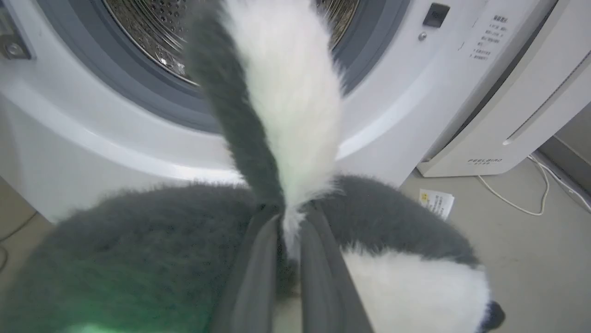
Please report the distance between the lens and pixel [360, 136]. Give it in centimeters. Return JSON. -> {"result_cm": 33.5}
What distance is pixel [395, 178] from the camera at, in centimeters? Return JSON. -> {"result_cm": 41.3}
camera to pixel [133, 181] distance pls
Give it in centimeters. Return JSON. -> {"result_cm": 31.3}
